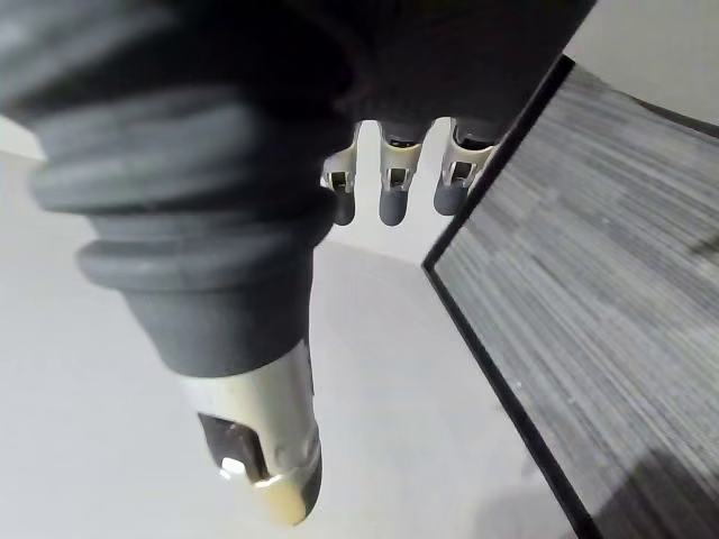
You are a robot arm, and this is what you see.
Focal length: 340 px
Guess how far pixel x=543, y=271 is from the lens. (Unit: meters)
0.700 m

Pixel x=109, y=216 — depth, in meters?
0.045 m

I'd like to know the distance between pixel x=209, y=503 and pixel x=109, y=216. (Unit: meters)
0.413 m

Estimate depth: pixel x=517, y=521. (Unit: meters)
0.490 m

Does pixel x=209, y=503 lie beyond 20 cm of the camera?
Yes

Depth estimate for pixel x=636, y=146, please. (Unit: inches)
23.2 in

